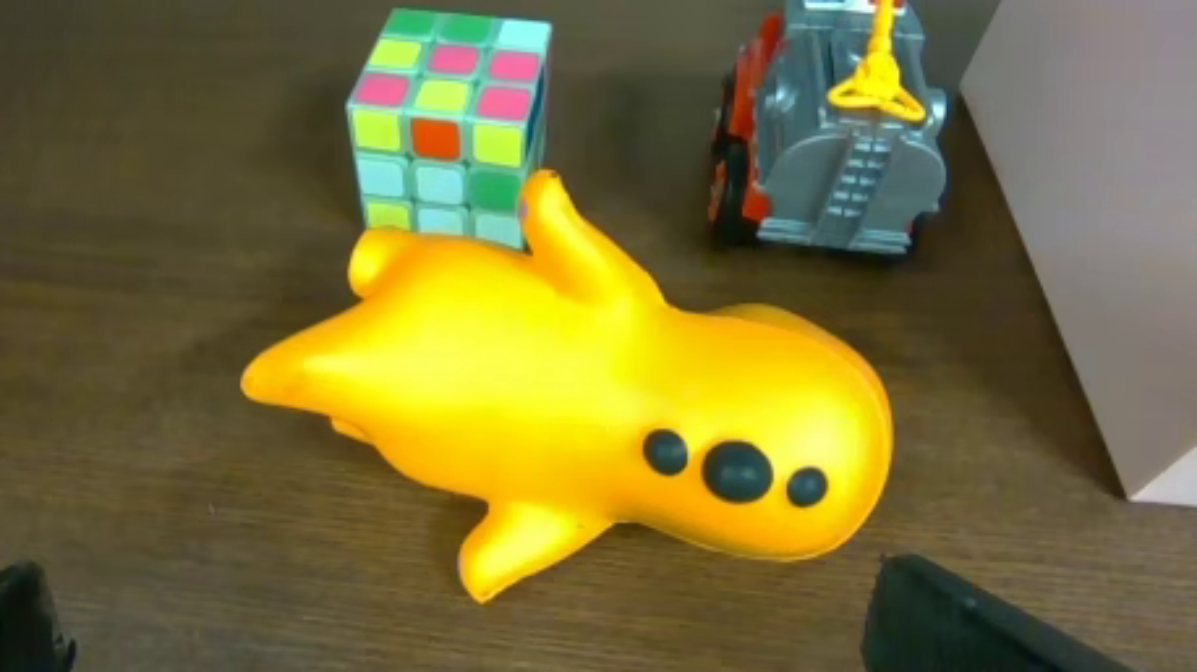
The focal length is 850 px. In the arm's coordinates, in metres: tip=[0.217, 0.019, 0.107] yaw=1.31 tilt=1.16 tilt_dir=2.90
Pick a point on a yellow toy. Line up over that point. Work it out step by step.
Yellow toy: at (571, 403)
Spot straight below the gripper: below the picture
Gap right in the picture ≈ 0.021 m
Gap up in the picture ≈ 0.069 m
Picture right, in the arm's axes = (cos(yaw), sin(yaw)) = (cos(1.31), sin(1.31)) = (0.258, 0.966)
Picture up, in the arm's axes = (-sin(yaw), cos(yaw)) = (-0.966, 0.258)
Move = gap right × picture right + gap up × picture up = 0.021 × (0.258, 0.966) + 0.069 × (-0.966, 0.258) = (-0.061, 0.038) m
Target = tip + move = (0.217, 0.019) + (-0.061, 0.038) = (0.156, 0.057) m
Length of the move = √((-0.061)² + 0.038²) = 0.072 m
Lined up to begin with (within 0.02 m)? 0.072 ≥ 0.02, so no
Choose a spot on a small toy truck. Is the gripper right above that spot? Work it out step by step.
Small toy truck: at (832, 111)
Spot straight below the gripper: below the picture
Gap right in the picture ≈ 0.096 m
Gap up in the picture ≈ 0.153 m
Picture right, in the arm's axes = (cos(yaw), sin(yaw)) = (cos(1.31), sin(1.31)) = (0.258, 0.966)
Picture up, in the arm's axes = (-sin(yaw), cos(yaw)) = (-0.966, 0.258)
Move = gap right × picture right + gap up × picture up = 0.096 × (0.258, 0.966) + 0.153 × (-0.966, 0.258) = (-0.123, 0.132) m
Target = tip + move = (0.217, 0.019) + (-0.123, 0.132) = (0.094, 0.151) m
Length of the move = √((-0.123)² + 0.132²) = 0.180 m
Lined up (within 0.02 m)? 0.180 ≥ 0.02, so no
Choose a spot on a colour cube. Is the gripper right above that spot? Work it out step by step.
Colour cube: at (450, 92)
Spot straight below the gripper: below the picture
Gap right in the picture ≈ -0.009 m
Gap up in the picture ≈ 0.181 m
Picture right, in the arm's axes = (cos(yaw), sin(yaw)) = (cos(1.31), sin(1.31)) = (0.258, 0.966)
Picture up, in the arm's axes = (-sin(yaw), cos(yaw)) = (-0.966, 0.258)
Move = gap right × picture right + gap up × picture up = -0.009 × (0.258, 0.966) + 0.181 × (-0.966, 0.258) = (-0.177, 0.038) m
Target = tip + move = (0.217, 0.019) + (-0.177, 0.038) = (0.040, 0.057) m
Length of the move = √((-0.177)² + 0.038²) = 0.181 m
Lined up (within 0.02 m)? 0.181 ≥ 0.02, so no
